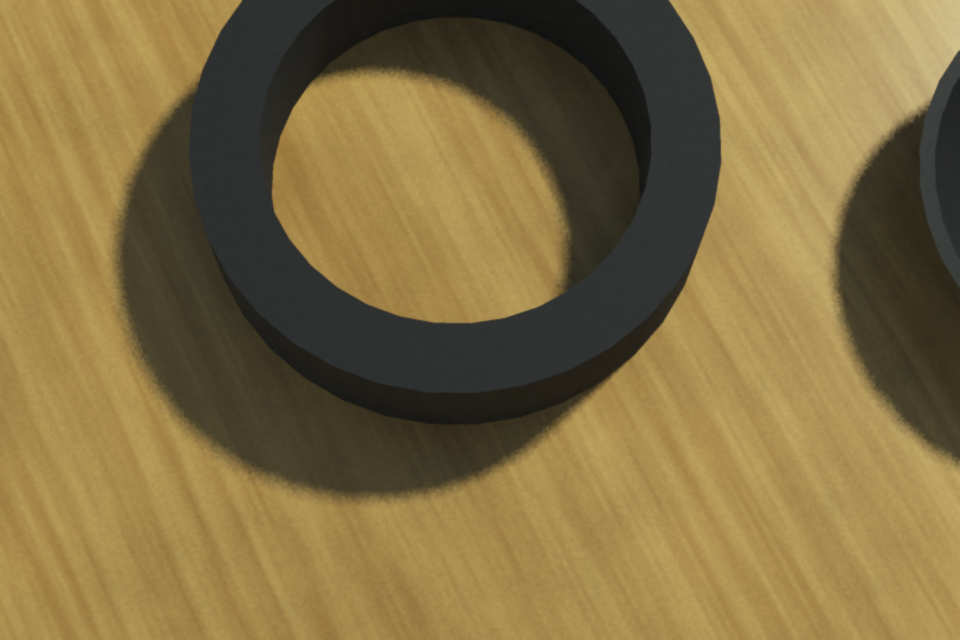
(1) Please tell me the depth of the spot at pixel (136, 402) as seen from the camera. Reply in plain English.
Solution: The spot at pixel (136, 402) sits about 35.1 cm away.
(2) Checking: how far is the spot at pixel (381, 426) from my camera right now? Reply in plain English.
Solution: About 35.1 cm.
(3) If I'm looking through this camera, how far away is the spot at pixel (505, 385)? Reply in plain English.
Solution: About 32.8 cm.
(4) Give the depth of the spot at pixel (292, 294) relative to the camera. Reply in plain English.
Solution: It's roughly 33.3 cm from the lens.
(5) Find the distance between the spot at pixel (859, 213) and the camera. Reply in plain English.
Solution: Approximately 36.5 cm.
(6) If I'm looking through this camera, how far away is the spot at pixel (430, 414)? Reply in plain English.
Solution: Its depth is about 34.3 cm.
